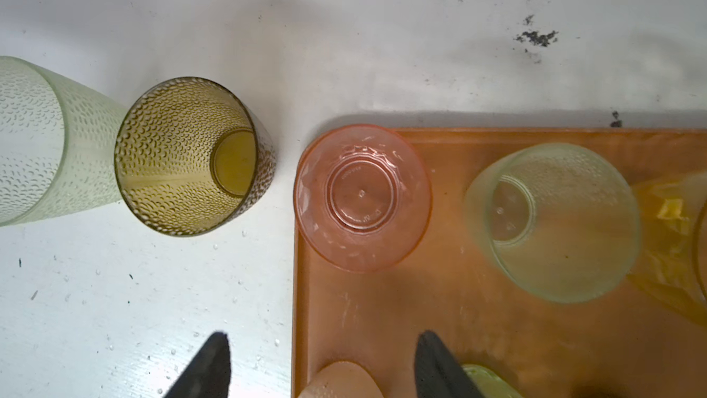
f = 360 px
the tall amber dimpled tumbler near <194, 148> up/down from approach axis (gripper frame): down by 1 inch
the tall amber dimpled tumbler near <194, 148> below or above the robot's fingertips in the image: above
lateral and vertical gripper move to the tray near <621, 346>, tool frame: right by 8 inches / down by 5 inches
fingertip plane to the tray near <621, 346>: 4 inches
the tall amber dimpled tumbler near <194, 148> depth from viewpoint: 10 inches
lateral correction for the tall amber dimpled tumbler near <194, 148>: left
